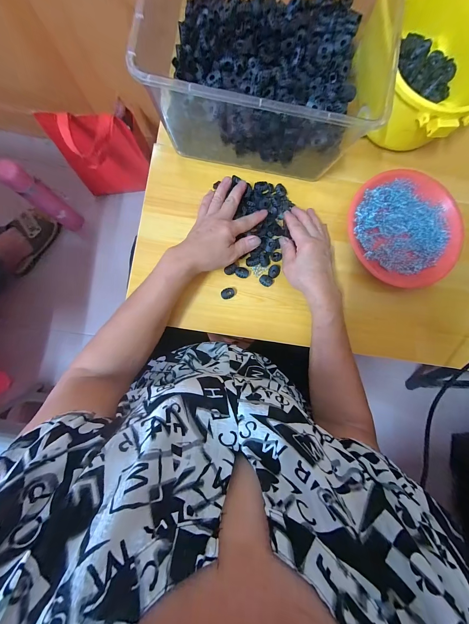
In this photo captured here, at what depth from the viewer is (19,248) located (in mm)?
772

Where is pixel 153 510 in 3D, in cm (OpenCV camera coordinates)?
(-5.3, 12.9, 15.4)

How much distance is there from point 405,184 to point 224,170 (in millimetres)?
308

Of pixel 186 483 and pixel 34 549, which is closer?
pixel 34 549

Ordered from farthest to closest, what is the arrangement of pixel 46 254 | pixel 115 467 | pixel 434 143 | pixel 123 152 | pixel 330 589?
pixel 46 254 → pixel 123 152 → pixel 434 143 → pixel 115 467 → pixel 330 589

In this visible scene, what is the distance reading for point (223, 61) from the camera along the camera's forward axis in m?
0.353

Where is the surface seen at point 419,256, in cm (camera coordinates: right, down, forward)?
(31.6, -9.6, 40.6)

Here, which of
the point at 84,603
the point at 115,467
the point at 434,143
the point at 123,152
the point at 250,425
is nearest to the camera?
the point at 84,603

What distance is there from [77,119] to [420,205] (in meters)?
0.780

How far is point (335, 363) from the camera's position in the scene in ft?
1.101

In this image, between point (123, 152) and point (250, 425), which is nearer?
point (250, 425)

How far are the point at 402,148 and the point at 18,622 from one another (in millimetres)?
650

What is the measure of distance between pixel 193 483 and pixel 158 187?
1.343 feet

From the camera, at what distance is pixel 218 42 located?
13.48 inches

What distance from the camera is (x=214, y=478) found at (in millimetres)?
182

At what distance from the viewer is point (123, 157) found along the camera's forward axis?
2.197ft

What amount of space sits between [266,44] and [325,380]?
1.614 ft

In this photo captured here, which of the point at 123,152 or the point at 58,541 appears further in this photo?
the point at 123,152

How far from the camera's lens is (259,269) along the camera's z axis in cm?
39.2

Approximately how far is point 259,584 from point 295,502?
0.051 m

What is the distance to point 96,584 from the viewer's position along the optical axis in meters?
0.119

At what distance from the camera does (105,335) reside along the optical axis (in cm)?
29.0

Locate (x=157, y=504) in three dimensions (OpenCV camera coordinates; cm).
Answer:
(-5.1, 12.8, 15.8)
